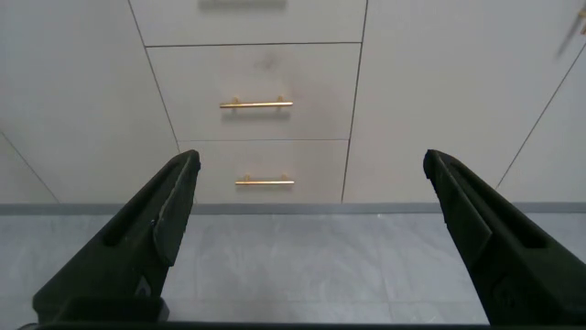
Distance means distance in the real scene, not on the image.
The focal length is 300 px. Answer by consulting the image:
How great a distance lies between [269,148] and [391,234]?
0.454 metres

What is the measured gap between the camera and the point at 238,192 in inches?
33.36

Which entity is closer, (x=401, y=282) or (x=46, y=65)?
(x=46, y=65)

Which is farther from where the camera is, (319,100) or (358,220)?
(358,220)

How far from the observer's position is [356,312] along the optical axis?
2.469 feet

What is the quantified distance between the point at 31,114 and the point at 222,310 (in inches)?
25.20

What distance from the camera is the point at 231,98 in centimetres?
63.3

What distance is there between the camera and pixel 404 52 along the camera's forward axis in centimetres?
57.4

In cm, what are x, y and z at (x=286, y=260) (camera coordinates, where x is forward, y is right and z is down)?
(84.1, -1.6, 27.4)

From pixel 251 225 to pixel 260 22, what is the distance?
1.941ft

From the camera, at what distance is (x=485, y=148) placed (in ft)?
2.479

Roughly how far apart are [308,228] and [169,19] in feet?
2.126

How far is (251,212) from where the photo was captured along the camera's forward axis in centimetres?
94.4

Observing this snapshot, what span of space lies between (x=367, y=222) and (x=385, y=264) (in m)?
0.136

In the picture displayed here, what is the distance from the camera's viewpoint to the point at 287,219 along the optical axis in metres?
0.926

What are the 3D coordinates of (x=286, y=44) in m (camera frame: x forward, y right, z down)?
(0.556, -0.010, -0.222)

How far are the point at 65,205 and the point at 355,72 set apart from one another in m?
0.931

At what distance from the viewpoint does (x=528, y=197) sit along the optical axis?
909mm

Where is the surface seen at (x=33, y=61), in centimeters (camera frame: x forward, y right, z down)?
(57.4, -50.2, -19.7)

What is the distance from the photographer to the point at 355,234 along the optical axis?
887 millimetres

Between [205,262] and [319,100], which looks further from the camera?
[205,262]
